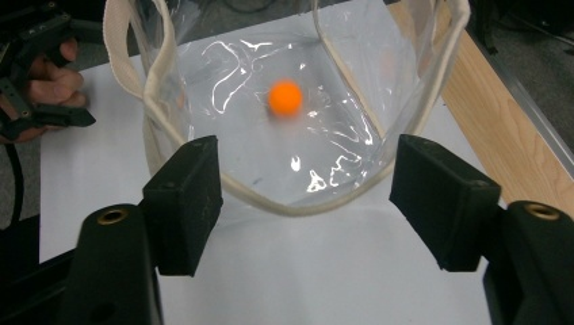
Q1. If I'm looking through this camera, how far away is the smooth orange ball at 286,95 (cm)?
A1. 35.1 centimeters

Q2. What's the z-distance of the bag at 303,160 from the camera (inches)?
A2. 13.4 inches

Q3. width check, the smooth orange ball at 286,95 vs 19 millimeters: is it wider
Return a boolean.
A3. true

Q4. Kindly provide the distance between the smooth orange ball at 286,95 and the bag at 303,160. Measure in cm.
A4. 8.1 centimeters

